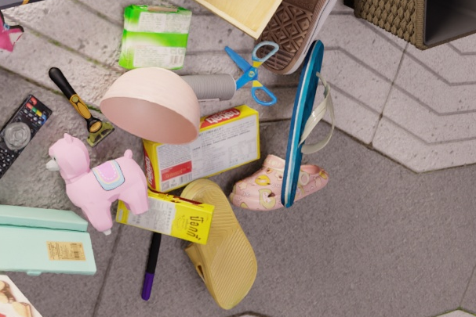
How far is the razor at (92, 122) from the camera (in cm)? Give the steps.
Opposite edges: (48, 71), (108, 135)
True size across the line of sight ≈ 12.9 cm
Size in the image = √((108 - 48)² + (135 - 71)²) = 88 px
Focal length ≈ 720 px
Depth = focal length · true size / size in the image = 720 · 12.9 / 88 = 105.5 cm
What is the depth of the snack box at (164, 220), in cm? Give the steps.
Opposite edges: (118, 202), (210, 225)
True size across the line of sight ≈ 15.0 cm
Size in the image = √((210 - 118)² + (225 - 202)²) = 95 px
Depth = focal length · true size / size in the image = 720 · 15.0 / 95 = 113.7 cm
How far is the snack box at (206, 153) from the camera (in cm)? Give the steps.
Opposite edges: (144, 169), (259, 128)
True size across the line of sight ≈ 20.0 cm
Size in the image = √((259 - 144)² + (169 - 128)²) = 122 px
Depth = focal length · true size / size in the image = 720 · 20.0 / 122 = 118.0 cm
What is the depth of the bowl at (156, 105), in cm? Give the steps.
Opposite edges: (99, 107), (199, 107)
True size across the line of sight ≈ 14.7 cm
Size in the image = 199 - 99 = 100 px
Depth = focal length · true size / size in the image = 720 · 14.7 / 100 = 105.8 cm
